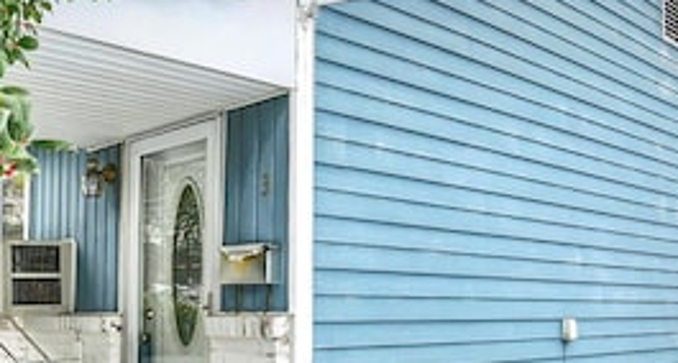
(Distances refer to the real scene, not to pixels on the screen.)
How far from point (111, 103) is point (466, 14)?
7.27 ft

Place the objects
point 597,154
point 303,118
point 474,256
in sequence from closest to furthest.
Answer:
point 303,118 → point 474,256 → point 597,154

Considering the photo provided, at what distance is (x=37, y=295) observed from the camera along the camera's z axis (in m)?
6.27

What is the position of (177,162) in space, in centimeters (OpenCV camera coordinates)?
(-95, -11, 566)

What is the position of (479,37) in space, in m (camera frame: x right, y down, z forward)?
(0.88, -0.91, 5.88)

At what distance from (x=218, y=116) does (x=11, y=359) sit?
2372 millimetres

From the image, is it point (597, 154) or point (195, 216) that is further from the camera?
point (597, 154)

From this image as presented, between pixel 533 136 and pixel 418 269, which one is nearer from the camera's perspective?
pixel 418 269

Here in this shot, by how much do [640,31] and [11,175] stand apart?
260 inches

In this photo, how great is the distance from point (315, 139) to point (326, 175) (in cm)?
19

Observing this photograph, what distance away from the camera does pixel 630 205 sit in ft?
23.9

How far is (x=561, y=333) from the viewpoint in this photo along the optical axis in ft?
20.9

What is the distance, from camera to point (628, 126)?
290 inches

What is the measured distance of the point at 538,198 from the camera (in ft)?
20.6

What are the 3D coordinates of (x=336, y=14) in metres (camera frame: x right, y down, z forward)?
(-0.01, -0.88, 4.95)

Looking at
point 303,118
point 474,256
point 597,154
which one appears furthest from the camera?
point 597,154

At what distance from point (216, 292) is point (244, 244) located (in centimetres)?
39

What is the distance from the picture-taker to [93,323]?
602 cm

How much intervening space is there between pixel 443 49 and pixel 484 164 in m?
0.77

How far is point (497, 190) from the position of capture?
5909 millimetres

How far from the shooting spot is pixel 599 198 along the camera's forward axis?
6.92 metres

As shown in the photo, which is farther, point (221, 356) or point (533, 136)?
point (533, 136)

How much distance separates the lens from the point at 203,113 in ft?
17.2
